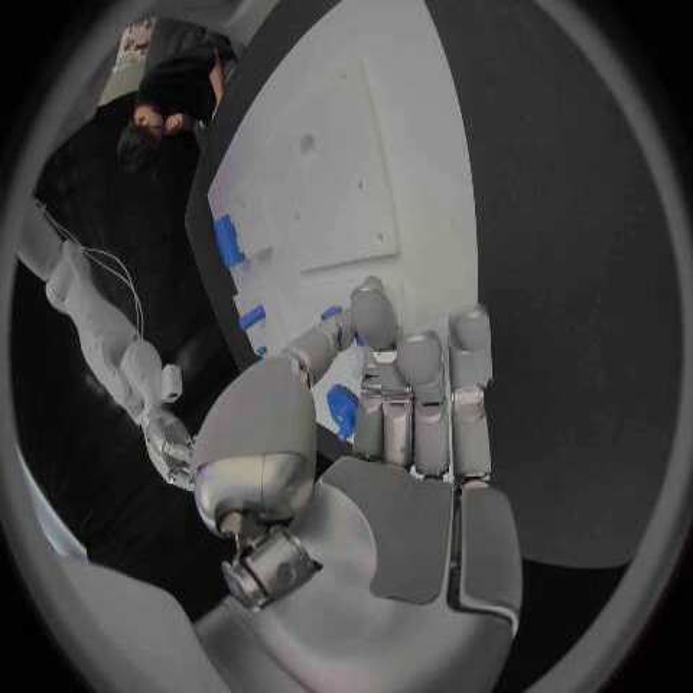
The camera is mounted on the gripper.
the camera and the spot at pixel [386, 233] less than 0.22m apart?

yes

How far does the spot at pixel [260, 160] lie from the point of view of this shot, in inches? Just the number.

6.2

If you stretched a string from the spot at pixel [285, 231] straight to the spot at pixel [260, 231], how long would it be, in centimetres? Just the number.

4.1

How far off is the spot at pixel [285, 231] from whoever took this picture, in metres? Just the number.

0.179

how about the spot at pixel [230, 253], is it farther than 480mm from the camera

no

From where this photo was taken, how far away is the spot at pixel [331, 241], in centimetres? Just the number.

14.6

